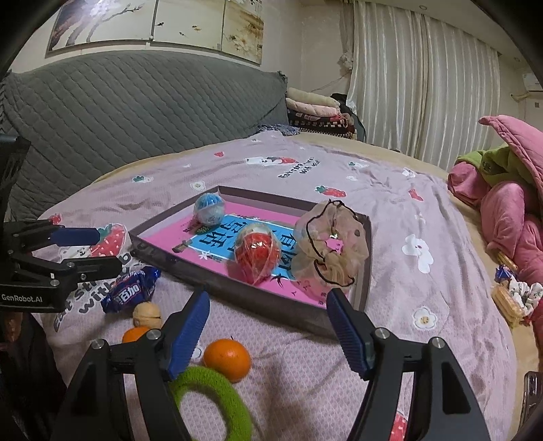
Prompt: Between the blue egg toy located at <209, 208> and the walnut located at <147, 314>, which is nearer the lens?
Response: The walnut

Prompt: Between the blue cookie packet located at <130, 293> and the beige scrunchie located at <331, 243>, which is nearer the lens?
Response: The blue cookie packet

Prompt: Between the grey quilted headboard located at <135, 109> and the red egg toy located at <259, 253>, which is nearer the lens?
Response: The red egg toy

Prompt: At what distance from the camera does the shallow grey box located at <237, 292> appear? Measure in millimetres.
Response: 190 mm

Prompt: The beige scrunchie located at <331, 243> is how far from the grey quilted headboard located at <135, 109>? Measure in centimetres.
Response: 90.7 cm

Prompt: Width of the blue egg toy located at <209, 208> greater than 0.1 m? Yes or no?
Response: No

